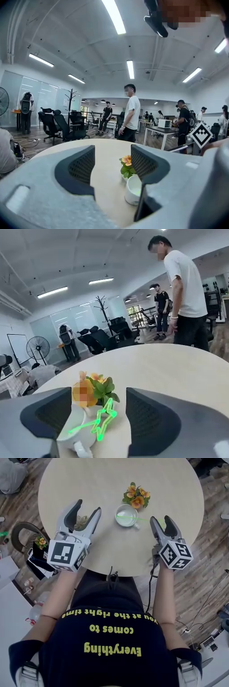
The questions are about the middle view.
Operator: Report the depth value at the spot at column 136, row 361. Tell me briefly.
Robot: Close to 1.8 feet.
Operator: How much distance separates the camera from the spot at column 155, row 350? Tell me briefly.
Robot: 2.0 feet from the camera.
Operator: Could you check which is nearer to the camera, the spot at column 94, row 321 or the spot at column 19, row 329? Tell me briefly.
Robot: I'd say the spot at column 19, row 329.
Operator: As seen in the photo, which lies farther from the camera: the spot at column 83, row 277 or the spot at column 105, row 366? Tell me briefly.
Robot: I think the spot at column 83, row 277.
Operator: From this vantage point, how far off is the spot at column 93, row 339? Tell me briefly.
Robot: Roughly 7.3 feet.
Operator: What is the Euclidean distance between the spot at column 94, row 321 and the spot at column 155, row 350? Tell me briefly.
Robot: It comes to 14.6 feet.
